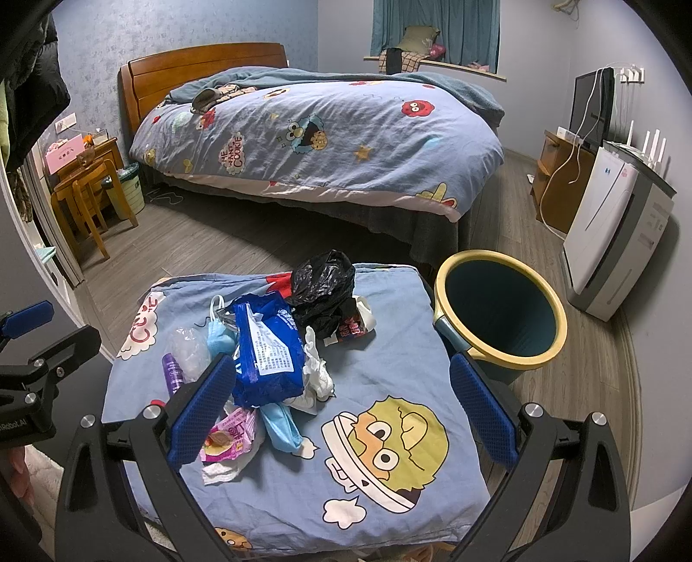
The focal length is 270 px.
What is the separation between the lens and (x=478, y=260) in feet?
1.553

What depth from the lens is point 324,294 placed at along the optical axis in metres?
0.322

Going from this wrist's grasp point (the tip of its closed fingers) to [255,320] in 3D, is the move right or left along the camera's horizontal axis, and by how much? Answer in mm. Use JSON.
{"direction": "left", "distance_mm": 100}

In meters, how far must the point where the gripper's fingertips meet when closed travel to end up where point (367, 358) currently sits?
0.231

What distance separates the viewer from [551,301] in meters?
0.386

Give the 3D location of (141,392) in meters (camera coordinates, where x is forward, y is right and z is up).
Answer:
(0.279, -0.291, -0.159)

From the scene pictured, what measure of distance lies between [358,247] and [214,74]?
6.508 feet

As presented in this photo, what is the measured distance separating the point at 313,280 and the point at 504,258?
0.379 m

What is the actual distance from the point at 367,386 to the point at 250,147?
0.820 meters

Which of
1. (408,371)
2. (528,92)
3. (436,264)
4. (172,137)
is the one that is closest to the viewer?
(408,371)

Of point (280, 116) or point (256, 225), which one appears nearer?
point (280, 116)

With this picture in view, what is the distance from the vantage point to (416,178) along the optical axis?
0.474 metres

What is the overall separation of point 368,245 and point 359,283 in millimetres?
496

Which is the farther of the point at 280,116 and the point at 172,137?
the point at 172,137

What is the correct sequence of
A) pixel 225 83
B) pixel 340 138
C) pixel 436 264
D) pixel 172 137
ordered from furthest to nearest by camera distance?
pixel 225 83, pixel 172 137, pixel 436 264, pixel 340 138

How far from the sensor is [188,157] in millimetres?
963

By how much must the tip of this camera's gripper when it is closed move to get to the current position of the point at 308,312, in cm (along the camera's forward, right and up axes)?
(20.0, -4.4, 0.0)

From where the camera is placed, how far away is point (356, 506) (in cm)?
20.4

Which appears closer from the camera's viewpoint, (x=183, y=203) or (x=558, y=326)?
(x=558, y=326)

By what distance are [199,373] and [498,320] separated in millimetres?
586

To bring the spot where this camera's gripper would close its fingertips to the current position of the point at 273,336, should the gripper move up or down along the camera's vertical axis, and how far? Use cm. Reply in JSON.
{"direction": "down", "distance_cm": 2.2}

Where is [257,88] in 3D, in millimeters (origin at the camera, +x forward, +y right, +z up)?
(966, -400, 922)

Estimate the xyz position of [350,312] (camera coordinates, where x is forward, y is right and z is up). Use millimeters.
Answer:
(344, 10, -38)

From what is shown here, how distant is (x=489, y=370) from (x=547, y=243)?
107.7 cm

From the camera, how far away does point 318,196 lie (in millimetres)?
673

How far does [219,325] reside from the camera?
1.191 feet

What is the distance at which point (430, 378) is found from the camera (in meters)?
0.320
